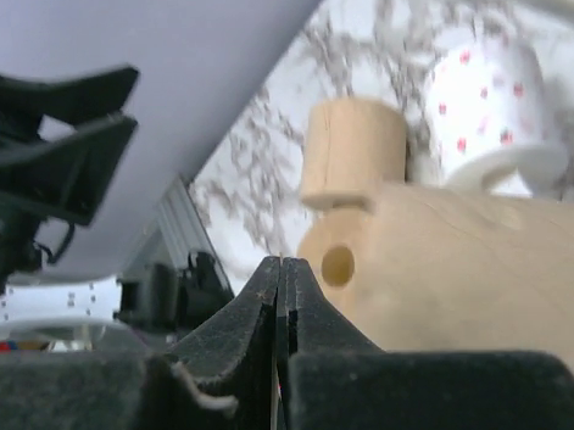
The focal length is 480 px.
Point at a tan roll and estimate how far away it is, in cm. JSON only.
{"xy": [356, 137], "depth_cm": 49.0}
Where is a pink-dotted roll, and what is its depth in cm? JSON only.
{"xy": [496, 137], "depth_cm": 38.1}
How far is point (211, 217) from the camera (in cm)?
80.1
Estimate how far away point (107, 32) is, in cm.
67.3
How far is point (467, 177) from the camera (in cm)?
40.8
